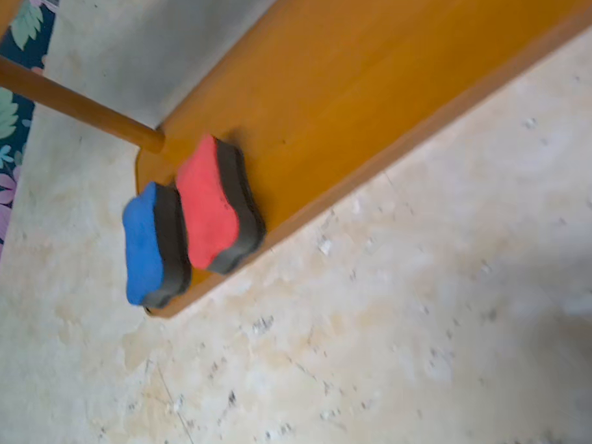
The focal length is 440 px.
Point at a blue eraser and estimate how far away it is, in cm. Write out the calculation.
Pixel: (160, 273)
Endpoints: (153, 182), (160, 306)
Apparent span = √((160 - 153)² + (306 - 182)²) = 124 px
True span ≈ 7.0 cm
Distance from the camera = focal length × true span / apparent span = 440 × 7.0 / 124 = 24.8 cm
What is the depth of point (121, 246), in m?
0.337
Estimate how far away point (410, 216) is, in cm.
18.6
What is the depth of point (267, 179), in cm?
23.4
